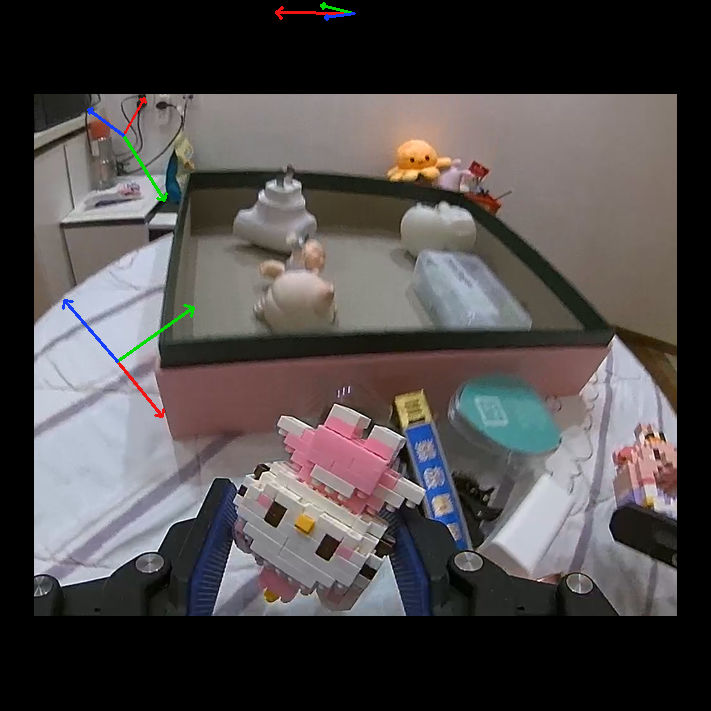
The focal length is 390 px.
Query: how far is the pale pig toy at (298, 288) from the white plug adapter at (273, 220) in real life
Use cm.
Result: Around 11.2 cm.
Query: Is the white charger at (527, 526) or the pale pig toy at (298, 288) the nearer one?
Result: The white charger.
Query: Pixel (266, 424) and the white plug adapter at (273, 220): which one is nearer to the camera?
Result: Pixel (266, 424) sits closer.
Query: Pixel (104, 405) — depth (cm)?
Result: Pixel (104, 405) sits about 16.8 cm away.
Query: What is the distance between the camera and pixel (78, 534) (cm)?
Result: Close to 11.7 cm.
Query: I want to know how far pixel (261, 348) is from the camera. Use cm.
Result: Maybe 15.0 cm.
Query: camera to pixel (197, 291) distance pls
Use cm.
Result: It's about 25.0 cm away.
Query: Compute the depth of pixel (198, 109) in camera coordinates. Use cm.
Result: Roughly 106.5 cm from the viewpoint.
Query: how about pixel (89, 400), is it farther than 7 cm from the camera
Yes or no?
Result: yes
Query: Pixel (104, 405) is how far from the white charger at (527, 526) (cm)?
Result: Roughly 20.6 cm.
